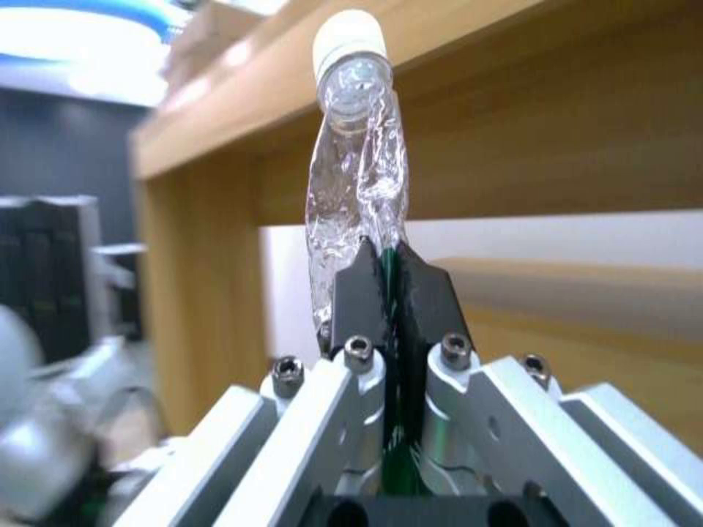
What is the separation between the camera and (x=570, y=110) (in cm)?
26.1

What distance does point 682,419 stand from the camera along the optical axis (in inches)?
9.45

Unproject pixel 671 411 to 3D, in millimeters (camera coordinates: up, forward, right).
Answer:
(-77, 244, 220)

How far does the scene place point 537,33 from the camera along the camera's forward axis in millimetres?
210

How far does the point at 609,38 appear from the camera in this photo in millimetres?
227

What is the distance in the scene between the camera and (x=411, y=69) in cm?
24.4

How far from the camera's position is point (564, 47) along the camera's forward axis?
0.784 ft

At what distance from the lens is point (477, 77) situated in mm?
283

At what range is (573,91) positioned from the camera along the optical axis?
0.253m

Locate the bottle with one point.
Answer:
(357, 167)

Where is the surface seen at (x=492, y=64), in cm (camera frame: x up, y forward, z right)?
(10.7, 25.4, 10.0)
